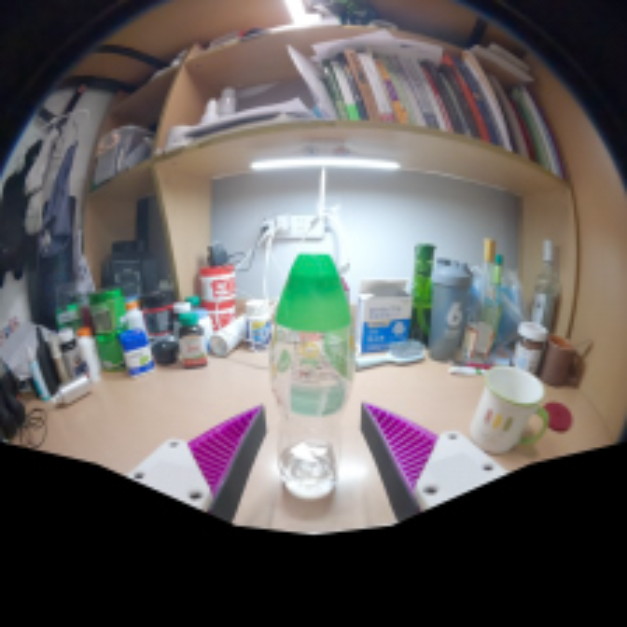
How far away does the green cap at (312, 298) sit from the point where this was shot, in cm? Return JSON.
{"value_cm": 15.4}
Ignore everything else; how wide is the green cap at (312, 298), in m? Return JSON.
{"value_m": 0.039}
